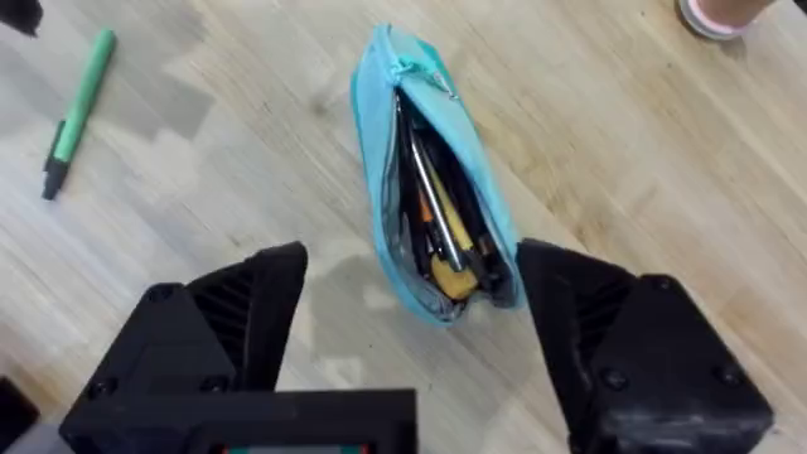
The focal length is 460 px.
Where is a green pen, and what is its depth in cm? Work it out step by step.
Position in the image: (78, 111)
Edge pixels: (44, 197), (109, 30)
Size in the image = √((109 - 44)² + (197 - 30)²) = 179 px
Real size ≈ 14.3 cm
Distance = focal length × real size / size in the image = 460 × 14.3 / 179 = 36.7 cm
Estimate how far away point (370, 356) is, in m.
0.387
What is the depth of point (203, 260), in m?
0.378
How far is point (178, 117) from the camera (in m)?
0.381
